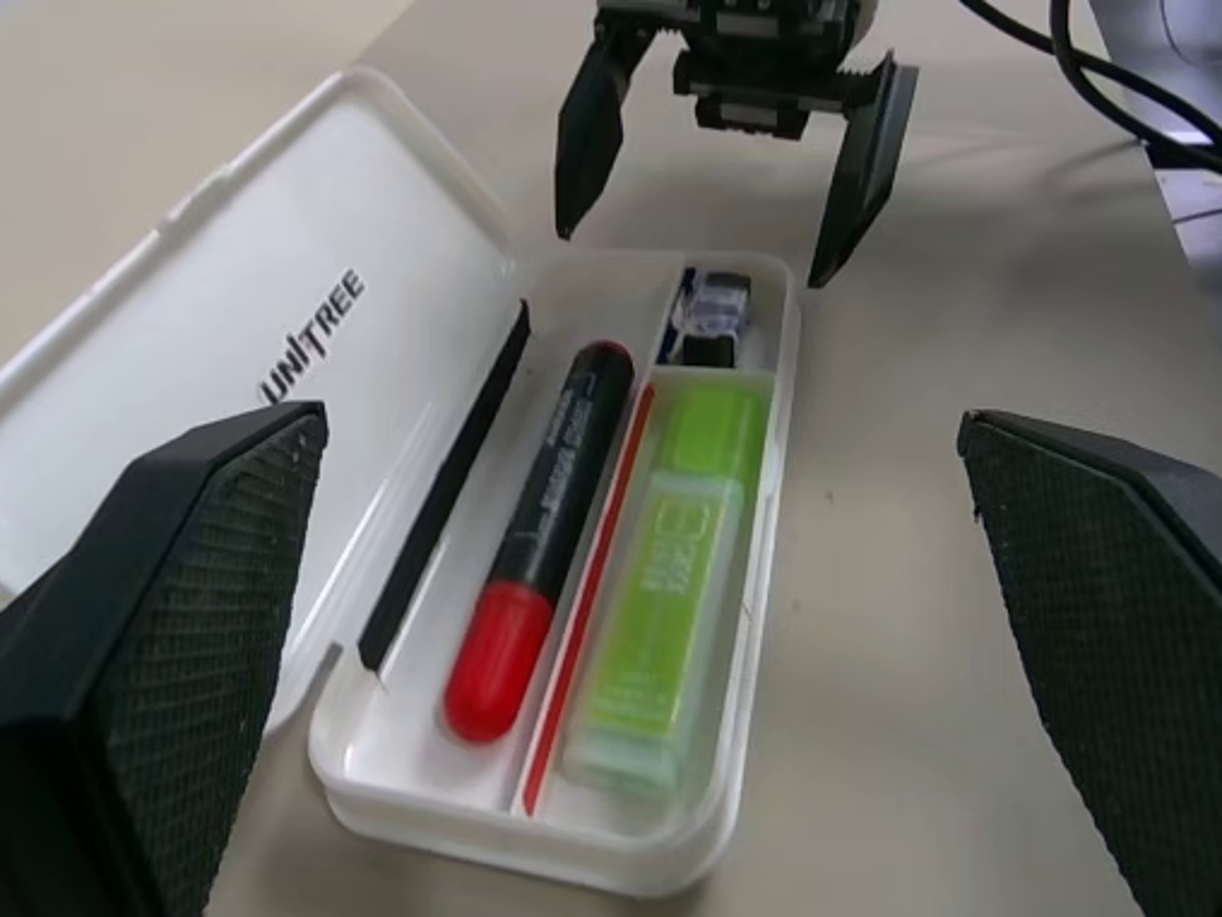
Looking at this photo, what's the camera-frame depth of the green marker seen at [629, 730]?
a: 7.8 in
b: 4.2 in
a: 7.8 in
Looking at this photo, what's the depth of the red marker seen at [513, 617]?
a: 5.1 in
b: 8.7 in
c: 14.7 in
b: 8.7 in
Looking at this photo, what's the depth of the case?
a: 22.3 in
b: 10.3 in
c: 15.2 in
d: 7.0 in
b: 10.3 in
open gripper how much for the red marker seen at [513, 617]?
0.7 in
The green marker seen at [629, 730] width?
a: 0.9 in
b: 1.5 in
a: 0.9 in
